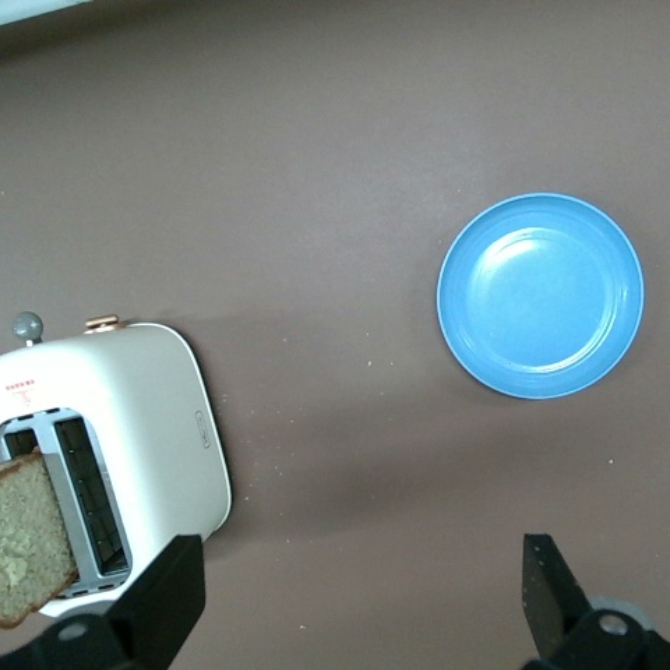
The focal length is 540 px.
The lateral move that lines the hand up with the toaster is 8.3 in to the left.
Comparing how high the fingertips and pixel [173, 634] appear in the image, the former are higher.
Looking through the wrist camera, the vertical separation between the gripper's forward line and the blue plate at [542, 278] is 3.6 in up.
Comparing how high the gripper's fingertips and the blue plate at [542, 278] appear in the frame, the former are lower.
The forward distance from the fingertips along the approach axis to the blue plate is 14.9 in.
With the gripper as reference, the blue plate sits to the right.
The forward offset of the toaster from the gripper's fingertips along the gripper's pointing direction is 9.8 in.
